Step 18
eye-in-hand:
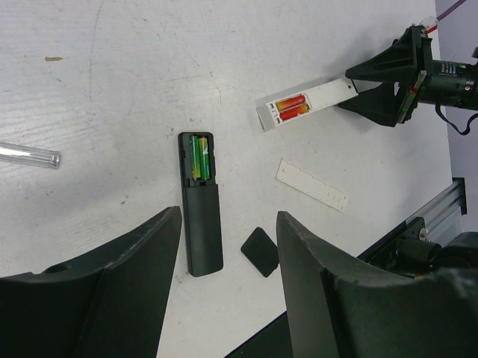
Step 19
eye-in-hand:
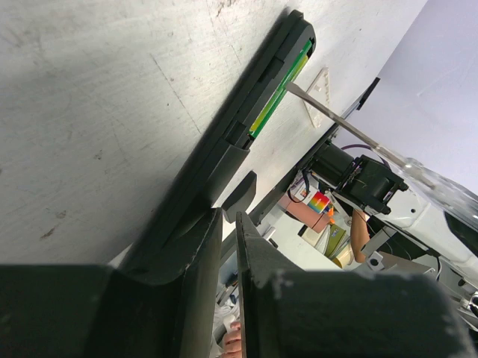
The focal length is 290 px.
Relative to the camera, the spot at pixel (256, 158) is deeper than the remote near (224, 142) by 98 mm.
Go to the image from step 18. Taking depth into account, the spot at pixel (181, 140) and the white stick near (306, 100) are 170 mm apart.
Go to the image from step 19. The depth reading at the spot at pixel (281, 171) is 359 mm.
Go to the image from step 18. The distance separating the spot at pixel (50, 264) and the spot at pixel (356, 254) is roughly 424 mm.
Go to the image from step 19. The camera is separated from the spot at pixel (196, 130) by 111 mm.
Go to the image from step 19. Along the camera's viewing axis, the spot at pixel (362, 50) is 302 mm out.
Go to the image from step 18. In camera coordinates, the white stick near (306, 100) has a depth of 365 mm.
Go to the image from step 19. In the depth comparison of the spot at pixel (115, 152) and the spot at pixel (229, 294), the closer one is the spot at pixel (115, 152).
